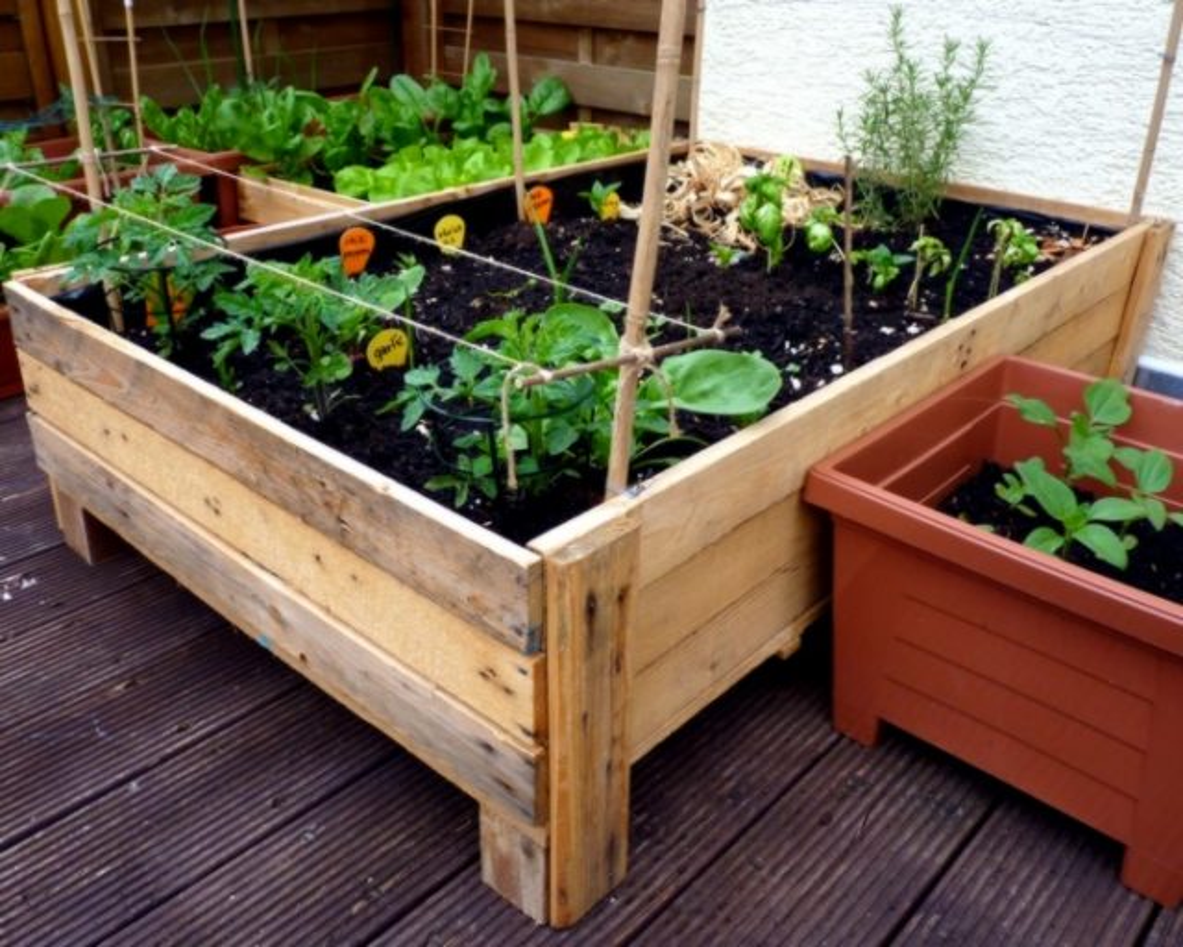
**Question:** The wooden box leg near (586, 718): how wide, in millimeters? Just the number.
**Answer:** 83

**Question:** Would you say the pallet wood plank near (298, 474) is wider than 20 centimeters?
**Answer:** no

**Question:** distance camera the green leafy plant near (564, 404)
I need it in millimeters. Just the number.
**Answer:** 2125

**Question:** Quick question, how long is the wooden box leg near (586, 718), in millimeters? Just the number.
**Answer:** 435

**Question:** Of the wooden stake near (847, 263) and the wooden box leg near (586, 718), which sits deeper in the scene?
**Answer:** wooden stake

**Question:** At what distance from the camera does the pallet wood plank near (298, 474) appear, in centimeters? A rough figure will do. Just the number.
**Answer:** 216

